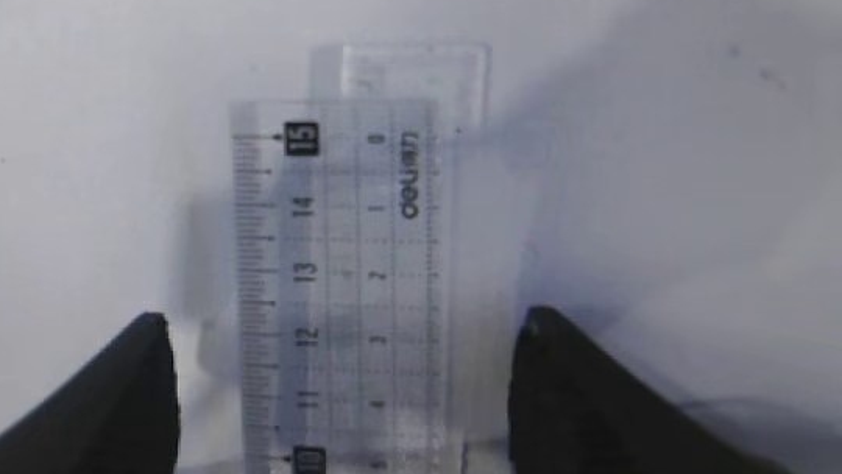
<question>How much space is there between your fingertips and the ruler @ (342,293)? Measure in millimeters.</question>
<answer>9 millimetres</answer>
